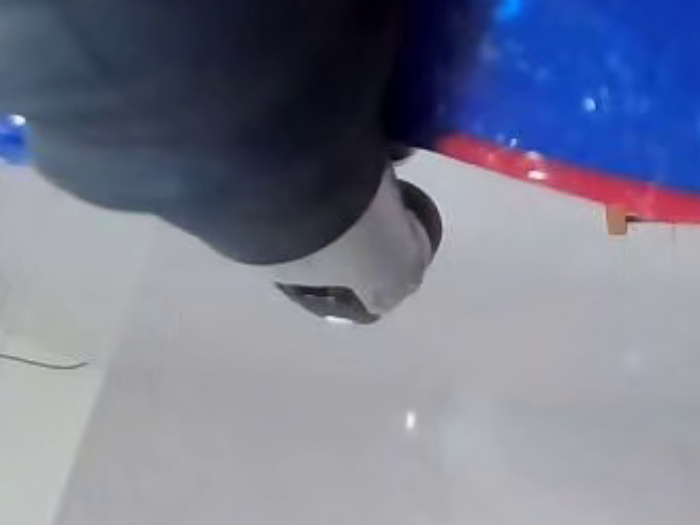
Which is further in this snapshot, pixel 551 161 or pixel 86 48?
pixel 551 161

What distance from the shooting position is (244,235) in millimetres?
86

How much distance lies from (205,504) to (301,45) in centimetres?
148.0

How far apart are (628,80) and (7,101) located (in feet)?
0.225

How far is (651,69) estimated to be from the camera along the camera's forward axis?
7.3cm

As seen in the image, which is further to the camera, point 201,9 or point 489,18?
point 489,18

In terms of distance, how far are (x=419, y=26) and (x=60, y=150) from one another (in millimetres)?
45

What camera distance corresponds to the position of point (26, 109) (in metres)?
0.066

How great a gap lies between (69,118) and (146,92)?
1.0 cm

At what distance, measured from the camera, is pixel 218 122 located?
66 millimetres

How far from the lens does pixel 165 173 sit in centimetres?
7.3

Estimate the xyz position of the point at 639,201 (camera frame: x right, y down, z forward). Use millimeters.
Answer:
(39, -8, 85)

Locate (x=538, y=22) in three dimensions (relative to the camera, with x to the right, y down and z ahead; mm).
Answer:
(22, -29, 75)

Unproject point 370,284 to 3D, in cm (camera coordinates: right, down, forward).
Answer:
(0.3, 0.4, 11.3)

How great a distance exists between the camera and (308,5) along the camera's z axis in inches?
2.40

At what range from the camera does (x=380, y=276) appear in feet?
0.363

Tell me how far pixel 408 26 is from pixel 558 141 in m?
0.025

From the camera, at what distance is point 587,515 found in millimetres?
1115

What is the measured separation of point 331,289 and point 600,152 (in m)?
0.056

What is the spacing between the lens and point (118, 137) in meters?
0.068
